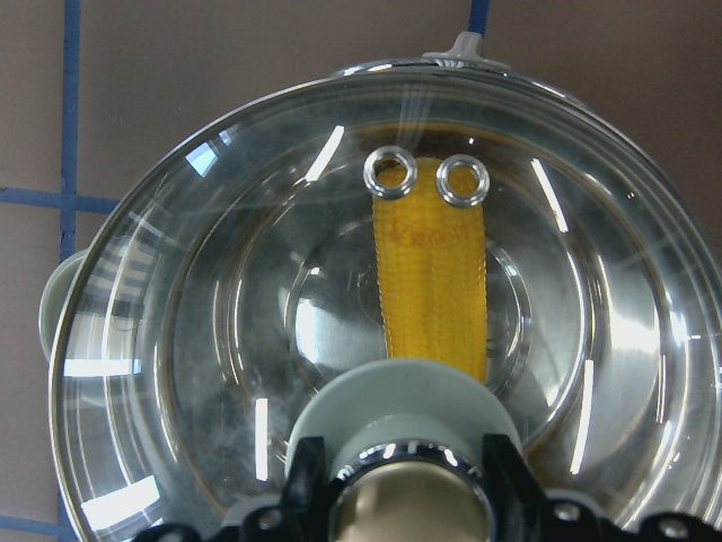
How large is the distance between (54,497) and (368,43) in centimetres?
37.3

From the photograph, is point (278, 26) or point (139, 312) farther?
point (278, 26)

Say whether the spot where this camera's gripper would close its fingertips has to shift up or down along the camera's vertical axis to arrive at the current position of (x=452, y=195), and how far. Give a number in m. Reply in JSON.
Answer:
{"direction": "up", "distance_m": 0.090}

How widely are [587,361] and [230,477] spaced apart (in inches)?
7.29

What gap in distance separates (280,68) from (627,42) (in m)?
0.200

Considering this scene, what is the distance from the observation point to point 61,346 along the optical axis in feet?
0.603

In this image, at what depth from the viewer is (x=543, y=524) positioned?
10.7 centimetres

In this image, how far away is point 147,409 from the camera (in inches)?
8.72

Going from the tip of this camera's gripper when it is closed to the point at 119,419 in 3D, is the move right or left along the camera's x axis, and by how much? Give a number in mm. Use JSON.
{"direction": "left", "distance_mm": 110}

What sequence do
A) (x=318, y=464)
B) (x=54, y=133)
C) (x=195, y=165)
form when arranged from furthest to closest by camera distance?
1. (x=54, y=133)
2. (x=195, y=165)
3. (x=318, y=464)

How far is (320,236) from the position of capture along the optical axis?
11.23 inches

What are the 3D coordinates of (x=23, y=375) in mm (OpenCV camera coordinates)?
(-234, 73, 352)

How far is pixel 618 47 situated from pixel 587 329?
16.2 cm

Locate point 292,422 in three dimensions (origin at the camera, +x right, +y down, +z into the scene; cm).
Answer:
(-4.1, 8.4, 28.2)

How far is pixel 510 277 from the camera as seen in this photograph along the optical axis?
28.3 centimetres

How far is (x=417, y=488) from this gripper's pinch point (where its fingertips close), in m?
0.028

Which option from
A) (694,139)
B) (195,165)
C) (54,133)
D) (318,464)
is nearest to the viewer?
(318,464)

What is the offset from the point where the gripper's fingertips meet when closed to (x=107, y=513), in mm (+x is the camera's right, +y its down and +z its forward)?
(-106, 30, 30)

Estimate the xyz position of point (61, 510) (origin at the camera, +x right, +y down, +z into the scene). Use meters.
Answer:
(-0.218, 0.173, 0.368)

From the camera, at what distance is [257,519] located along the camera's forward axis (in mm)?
109

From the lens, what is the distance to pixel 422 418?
0.509 feet

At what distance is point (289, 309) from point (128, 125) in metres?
0.153

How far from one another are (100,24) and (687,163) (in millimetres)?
356

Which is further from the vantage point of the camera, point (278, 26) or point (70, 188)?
point (70, 188)

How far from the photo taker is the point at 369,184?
22.9cm

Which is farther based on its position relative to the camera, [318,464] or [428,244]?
[428,244]

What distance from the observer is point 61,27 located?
1.022 ft
